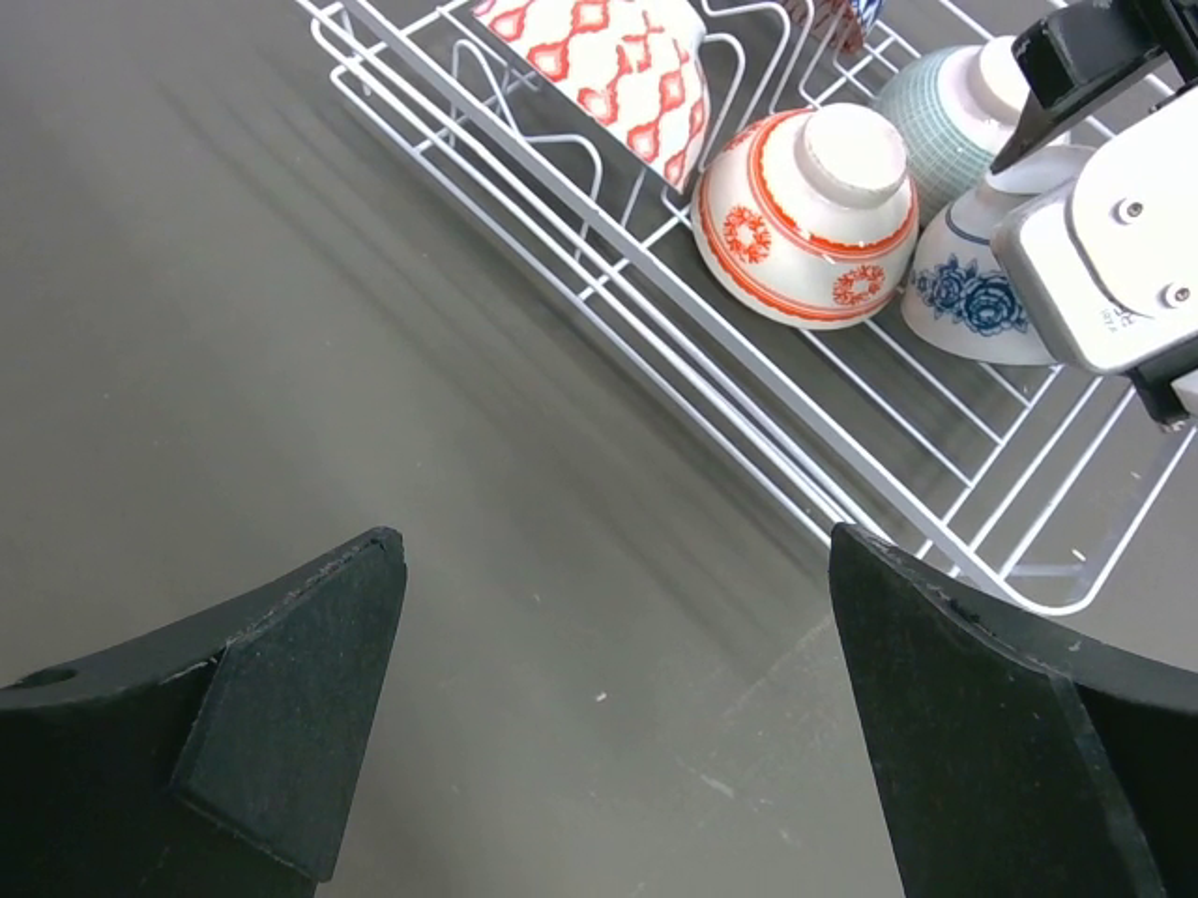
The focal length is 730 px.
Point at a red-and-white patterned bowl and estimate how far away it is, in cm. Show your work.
Pixel: (805, 210)
Opposite edges: (697, 243), (916, 199)
Size in the image = √((916 − 697)² + (243 − 199)²) = 223 px
True size ≈ 10.1 cm
Distance = focal length × true size / size in the image = 730 × 10.1 / 223 = 33.1 cm
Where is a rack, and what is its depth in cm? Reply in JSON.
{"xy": [966, 463], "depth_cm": 37.0}
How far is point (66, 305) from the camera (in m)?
0.326
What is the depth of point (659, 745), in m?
0.306
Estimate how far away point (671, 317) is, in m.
0.368
